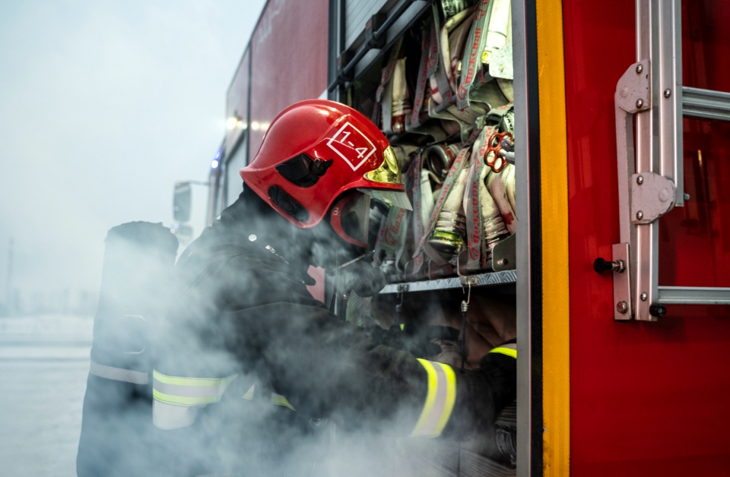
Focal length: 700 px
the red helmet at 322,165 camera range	4.8 ft
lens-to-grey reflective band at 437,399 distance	3.8 ft
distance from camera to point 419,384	3.8 ft
